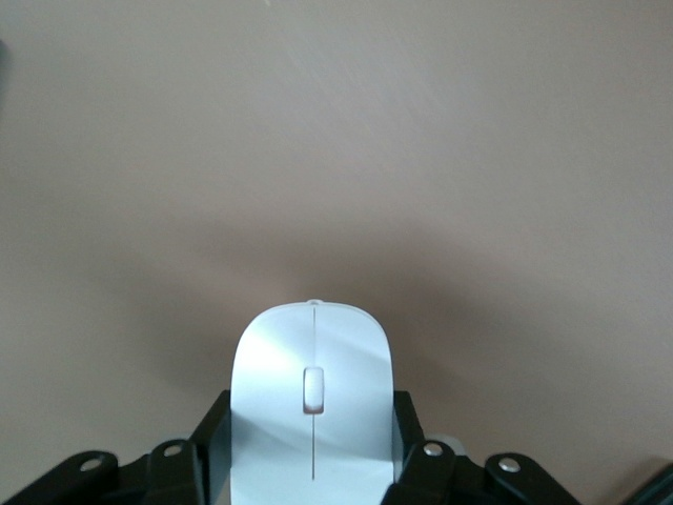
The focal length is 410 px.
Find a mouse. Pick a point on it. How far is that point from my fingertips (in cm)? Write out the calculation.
Where the fingertips would meet: at (314, 411), depth ≈ 16.4 cm
Mouse: at (311, 374), depth ≈ 14.6 cm
Ahead = object depth - fingertip depth = 14.6 - 16.4 = -1.8 cm
Right of the fingertips ≈ 0.0 cm
Down from the fingertips ≈ -2.0 cm
Distance = √(ahead² + right² + down²) = √((-1.8)² + 0.0² + (-2.0)²) = 2.7 cm
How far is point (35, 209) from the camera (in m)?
0.258
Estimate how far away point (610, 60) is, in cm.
21.1
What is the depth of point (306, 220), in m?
0.243
